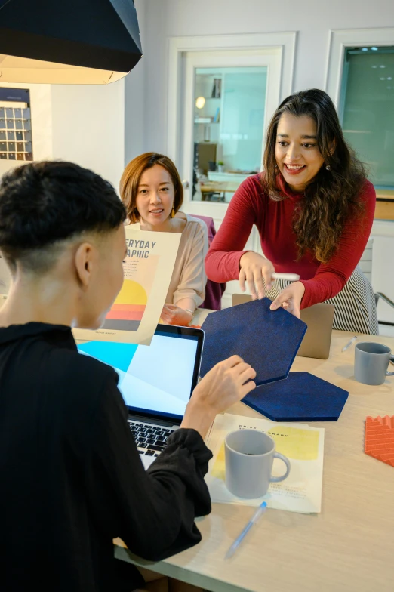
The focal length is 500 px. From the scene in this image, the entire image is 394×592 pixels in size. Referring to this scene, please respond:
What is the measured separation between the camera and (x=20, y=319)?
0.71 meters

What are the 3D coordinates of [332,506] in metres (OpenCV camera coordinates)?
(0.23, 0.36, 0.86)

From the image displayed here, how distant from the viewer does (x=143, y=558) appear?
73 centimetres

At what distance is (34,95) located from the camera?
12.9ft

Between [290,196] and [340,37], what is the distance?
8.57 ft

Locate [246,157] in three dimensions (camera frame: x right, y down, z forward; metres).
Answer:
(0.43, -1.20, 4.30)

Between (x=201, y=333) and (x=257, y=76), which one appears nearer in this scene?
(x=201, y=333)

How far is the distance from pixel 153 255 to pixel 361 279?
3.18 ft

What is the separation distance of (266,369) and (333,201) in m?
0.66

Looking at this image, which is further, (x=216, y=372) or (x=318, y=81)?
(x=318, y=81)

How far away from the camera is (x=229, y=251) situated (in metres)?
1.71

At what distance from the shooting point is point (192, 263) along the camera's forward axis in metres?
2.14

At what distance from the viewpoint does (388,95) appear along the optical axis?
12.4ft

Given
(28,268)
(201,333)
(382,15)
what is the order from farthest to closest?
1. (382,15)
2. (201,333)
3. (28,268)

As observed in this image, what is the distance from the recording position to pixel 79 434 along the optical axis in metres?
0.61

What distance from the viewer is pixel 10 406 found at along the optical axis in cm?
62

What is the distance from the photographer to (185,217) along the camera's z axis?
2.26m

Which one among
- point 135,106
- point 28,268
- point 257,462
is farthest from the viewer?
point 135,106

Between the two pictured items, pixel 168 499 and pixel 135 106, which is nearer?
pixel 168 499

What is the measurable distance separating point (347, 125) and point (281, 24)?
92 cm

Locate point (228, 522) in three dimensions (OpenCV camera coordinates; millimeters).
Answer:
(52, 373, 817)

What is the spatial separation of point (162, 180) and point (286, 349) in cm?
110

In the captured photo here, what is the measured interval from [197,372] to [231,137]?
3571 millimetres
